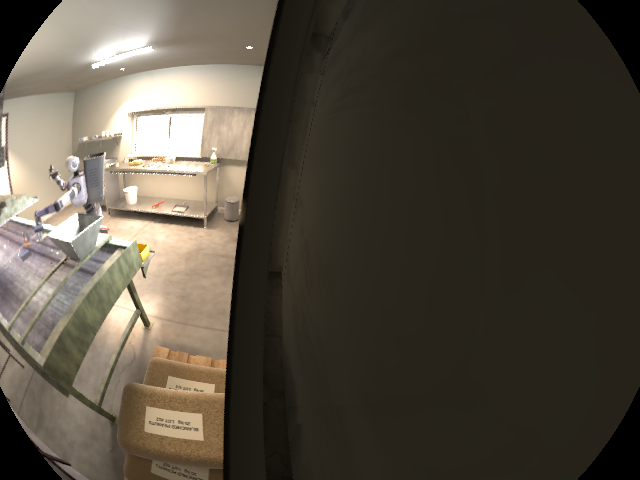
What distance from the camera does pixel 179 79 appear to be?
223.3cm

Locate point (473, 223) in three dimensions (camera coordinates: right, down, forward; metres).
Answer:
(0.130, -0.014, 0.147)

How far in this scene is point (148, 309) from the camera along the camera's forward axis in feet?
4.785

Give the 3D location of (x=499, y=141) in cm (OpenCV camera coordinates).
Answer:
(14.5, -8.0, 11.5)

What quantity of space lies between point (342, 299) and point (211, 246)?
103.62 inches

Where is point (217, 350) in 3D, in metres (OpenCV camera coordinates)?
(-0.815, 0.878, 1.392)

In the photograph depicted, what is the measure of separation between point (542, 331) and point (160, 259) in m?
2.910

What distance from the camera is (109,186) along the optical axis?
2511 mm

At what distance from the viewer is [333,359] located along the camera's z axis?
43.1cm

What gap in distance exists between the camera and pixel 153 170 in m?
2.323

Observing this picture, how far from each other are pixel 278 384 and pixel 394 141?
1.622 metres

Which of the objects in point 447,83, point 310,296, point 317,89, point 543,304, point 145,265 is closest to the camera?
point 543,304

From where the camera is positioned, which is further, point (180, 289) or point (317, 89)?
point (180, 289)

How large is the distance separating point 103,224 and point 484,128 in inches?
172.27

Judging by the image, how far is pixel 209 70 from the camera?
7.516 ft

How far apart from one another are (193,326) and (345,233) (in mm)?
1730

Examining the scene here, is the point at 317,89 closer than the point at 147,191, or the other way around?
the point at 317,89

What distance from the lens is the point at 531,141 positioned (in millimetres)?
85

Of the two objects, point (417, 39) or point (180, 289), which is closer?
point (417, 39)

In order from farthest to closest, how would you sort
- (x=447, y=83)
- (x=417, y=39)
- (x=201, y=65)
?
(x=201, y=65) > (x=417, y=39) > (x=447, y=83)

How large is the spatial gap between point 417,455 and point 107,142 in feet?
17.406

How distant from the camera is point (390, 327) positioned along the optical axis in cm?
24.9

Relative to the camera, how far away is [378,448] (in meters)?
0.189
